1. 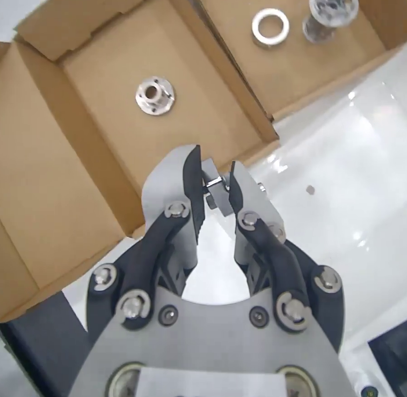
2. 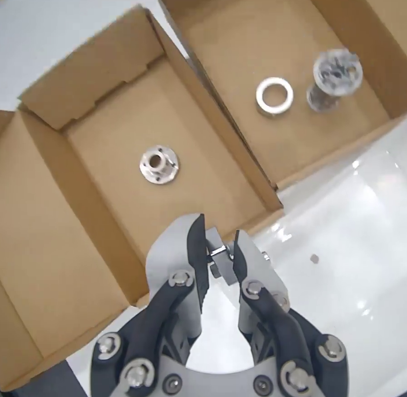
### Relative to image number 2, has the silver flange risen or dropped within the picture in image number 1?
risen

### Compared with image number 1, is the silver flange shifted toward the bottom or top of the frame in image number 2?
bottom

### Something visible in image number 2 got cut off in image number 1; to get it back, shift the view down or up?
up

